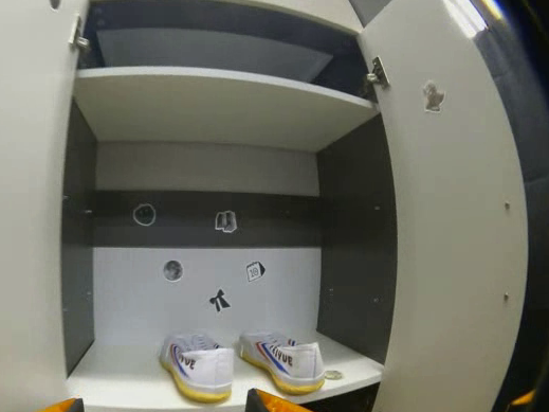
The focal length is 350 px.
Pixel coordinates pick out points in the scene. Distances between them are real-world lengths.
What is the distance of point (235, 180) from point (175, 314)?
320 millimetres

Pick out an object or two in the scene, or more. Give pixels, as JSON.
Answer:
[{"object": "shelf", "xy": [123, 390]}]

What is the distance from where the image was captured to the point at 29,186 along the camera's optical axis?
0.250m

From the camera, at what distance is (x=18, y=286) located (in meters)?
0.219

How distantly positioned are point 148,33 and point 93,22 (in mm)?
99

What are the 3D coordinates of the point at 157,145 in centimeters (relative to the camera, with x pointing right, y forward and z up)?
(-21.7, 60.9, 13.5)

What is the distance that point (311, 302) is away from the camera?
73.7cm

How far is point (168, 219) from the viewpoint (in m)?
0.600

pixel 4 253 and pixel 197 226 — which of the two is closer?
pixel 4 253

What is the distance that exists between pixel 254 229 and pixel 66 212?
39.1 cm

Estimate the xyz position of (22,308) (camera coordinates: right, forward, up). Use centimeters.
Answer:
(-21.7, 22.4, -10.3)

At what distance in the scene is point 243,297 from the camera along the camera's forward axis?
2.156 ft

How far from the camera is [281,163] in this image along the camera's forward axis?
0.739 metres

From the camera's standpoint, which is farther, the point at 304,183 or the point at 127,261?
the point at 304,183

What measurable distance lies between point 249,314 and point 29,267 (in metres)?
0.488

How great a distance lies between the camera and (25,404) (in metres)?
0.194

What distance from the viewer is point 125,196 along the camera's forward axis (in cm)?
56.7

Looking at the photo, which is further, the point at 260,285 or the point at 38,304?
the point at 260,285
